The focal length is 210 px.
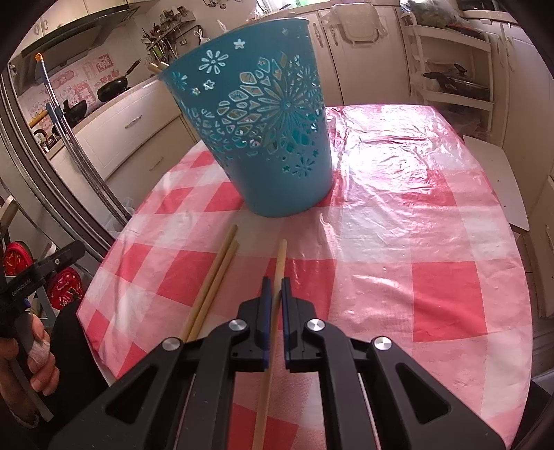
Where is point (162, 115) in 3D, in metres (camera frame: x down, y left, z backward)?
(-0.785, 0.771, -1.129)

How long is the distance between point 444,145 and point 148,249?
0.40 metres

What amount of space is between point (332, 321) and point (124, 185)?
4.289 ft

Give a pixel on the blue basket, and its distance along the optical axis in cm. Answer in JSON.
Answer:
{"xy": [270, 138], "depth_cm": 13.7}

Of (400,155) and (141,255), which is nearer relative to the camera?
(400,155)

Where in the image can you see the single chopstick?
[279, 273]

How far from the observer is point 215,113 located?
12.0cm

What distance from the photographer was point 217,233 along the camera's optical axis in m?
0.21

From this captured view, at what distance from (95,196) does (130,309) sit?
1.07 m

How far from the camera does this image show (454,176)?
0.519 feet

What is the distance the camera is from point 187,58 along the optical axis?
3.39 inches

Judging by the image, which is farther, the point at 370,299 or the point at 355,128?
the point at 355,128

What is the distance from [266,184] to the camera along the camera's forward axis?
0.559ft

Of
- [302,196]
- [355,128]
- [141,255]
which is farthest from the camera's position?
[355,128]

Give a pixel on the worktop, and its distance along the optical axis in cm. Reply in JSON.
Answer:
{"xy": [450, 242], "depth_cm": 12.2}

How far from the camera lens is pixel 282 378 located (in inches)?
4.18

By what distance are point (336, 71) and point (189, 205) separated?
1.02 meters

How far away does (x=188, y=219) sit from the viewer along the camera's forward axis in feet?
0.82

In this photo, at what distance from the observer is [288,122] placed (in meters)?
0.13

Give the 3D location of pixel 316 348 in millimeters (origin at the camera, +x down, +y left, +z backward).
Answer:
(44, -15, -70)
